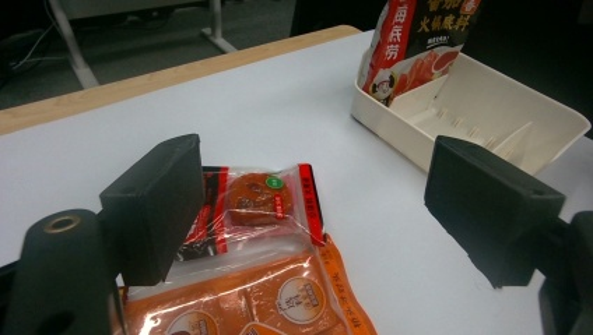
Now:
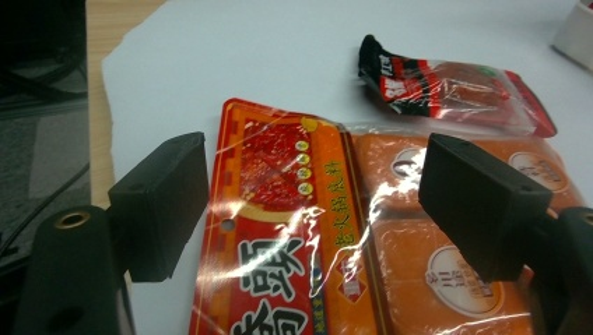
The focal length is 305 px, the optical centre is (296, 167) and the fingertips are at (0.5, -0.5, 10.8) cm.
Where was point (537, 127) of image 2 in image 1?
[311, 238]
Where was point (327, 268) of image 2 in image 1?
out of view
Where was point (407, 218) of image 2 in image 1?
out of view
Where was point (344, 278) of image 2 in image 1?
out of view
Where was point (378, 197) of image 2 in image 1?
out of view
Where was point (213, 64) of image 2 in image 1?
out of view
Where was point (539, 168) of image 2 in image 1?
[303, 294]
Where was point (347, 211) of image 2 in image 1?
out of view
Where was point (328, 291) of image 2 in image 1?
out of view
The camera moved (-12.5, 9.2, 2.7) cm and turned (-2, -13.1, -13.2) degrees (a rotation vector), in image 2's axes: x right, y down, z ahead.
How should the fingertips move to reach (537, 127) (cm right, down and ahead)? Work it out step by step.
Same point in image 1: (311, 238)
Lens distortion: small
Corrected for the turn = (311, 238) rotated by (2, 13.1, 13.2) degrees = (366, 239)
Disparity in x = 366 - 537 = -171 px
Pixels from centre = 366 - 296 = 70 px
Depth = (focal length * move right - pixels from centre * move ahead) / disparity = (305 * (-12.5) - 70 * 2.7) / (-171) = (-3812.5 - 189) / (-171) = -4001.5 / (-171) = 23.4 cm
Right of the camera ~ 18.8 cm
Down from the camera ~ -3.1 cm
From the fingertips = (right, down, depth) - fingertips = (18.8, -3.1, 23.4) - (0.5, -0.5, 10.8) = (18.3, -2.6, 12.6) cm
Between the fingers? no
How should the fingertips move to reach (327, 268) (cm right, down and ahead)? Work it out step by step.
Same point in image 1: out of view, so can't triangulate
Estimated depth ~ 15.0 cm
Right of the camera = (x - centre x) * depth / focal length = (327 - 296) * 15.0 / 305 = 1.5 cm
Down from the camera = (y - centre y) * depth / focal length = (268 - 167) * 15.0 / 305 = 5.0 cm
From the fingertips = (right, down, depth) - fingertips = (1.5, 5.0, 15.0) - (0.5, -0.5, 10.8) = (1.0, 5.5, 4.2) cm
Between the fingers? no
